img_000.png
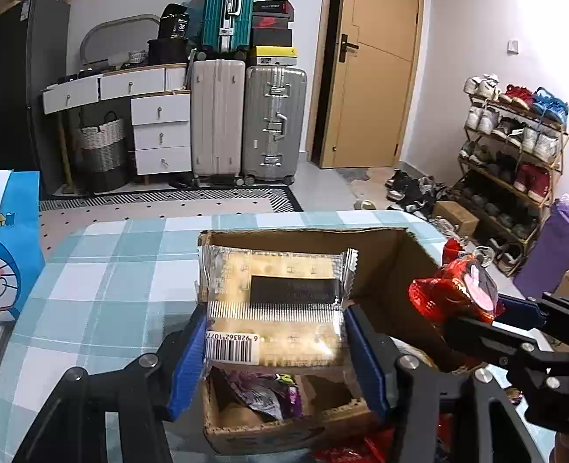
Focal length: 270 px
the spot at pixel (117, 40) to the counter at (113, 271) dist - 2.01 m
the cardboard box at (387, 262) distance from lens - 0.27 m
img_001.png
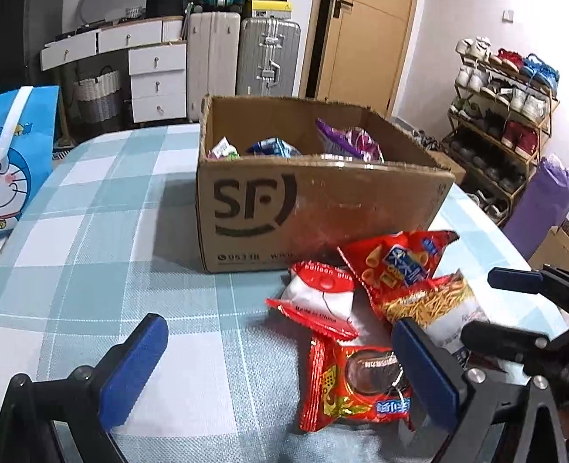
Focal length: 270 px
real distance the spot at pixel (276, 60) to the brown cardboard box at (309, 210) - 1.60 m
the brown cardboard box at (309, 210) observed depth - 0.19 m
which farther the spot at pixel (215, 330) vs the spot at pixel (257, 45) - The spot at pixel (257, 45)
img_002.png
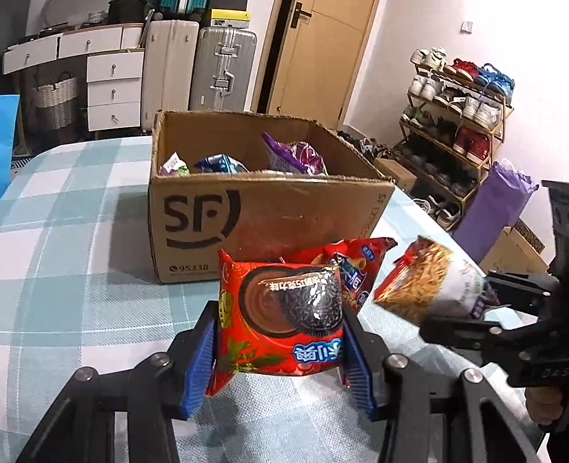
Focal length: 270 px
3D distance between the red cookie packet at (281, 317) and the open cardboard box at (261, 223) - 0.12 m
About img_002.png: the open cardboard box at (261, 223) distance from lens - 0.21 m
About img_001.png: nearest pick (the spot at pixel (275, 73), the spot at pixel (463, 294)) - The spot at pixel (463, 294)
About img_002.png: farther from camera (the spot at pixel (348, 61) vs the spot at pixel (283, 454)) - The spot at pixel (348, 61)
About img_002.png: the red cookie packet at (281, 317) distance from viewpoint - 0.10 m
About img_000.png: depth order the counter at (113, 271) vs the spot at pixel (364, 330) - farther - The counter at (113, 271)
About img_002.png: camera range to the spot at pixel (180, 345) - 0.08 m
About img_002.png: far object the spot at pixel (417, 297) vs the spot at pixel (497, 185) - The spot at pixel (497, 185)
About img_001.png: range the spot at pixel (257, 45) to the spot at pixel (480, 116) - 1.50 m
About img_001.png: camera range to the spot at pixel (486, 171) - 1.30 m
